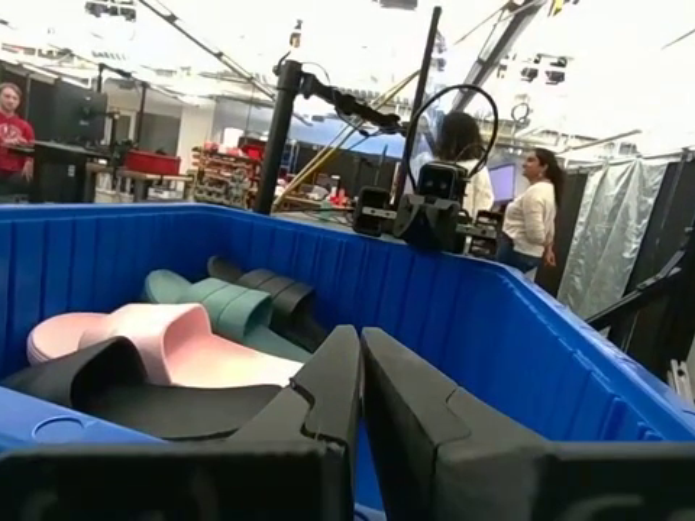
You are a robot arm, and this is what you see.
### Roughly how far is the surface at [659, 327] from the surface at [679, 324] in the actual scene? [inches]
Approximately 1.0 inches

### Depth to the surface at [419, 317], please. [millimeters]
Approximately 568 millimeters

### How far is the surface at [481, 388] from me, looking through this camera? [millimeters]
Approximately 452 millimeters

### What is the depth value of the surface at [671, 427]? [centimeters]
Approximately 18.8 centimeters

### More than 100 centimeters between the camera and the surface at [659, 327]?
Nope

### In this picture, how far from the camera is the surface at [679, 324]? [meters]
Approximately 0.694 meters

